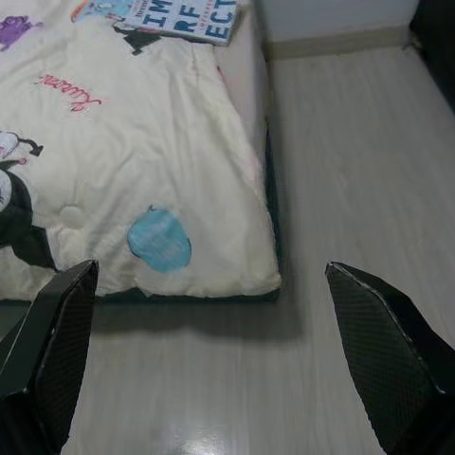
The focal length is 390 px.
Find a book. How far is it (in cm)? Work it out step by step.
Pixel: (206, 21)
Opposite edges: (125, 22), (233, 22)
Size in pixels = 233 - 125 = 108 px
Real size ≈ 20.0 cm
Depth = focal length × real size / size in pixels = 390 × 20.0 / 108 = 72.2 cm
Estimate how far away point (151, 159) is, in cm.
51.1
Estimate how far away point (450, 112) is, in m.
1.046
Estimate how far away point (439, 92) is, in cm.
109.9
